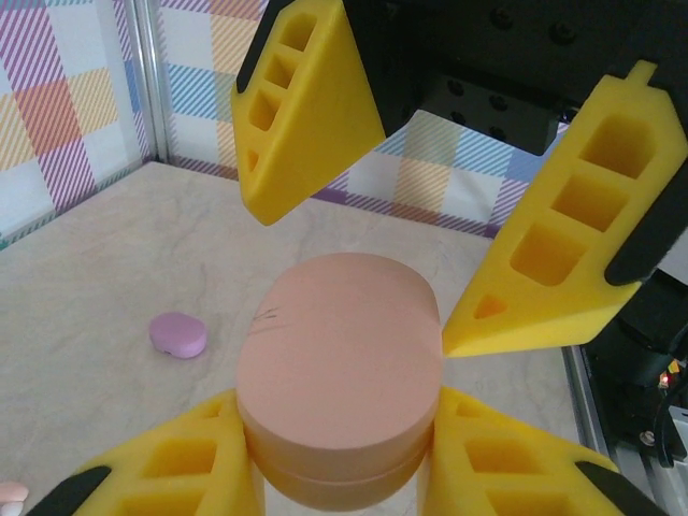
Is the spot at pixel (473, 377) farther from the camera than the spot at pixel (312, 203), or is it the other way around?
The spot at pixel (312, 203)
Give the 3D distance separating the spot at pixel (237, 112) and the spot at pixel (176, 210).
581 millimeters
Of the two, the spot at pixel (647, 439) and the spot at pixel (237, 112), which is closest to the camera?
The spot at pixel (237, 112)
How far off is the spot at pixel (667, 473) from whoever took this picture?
383 millimeters
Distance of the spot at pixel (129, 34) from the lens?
701 millimeters
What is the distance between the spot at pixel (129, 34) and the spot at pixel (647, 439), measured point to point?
899 millimeters
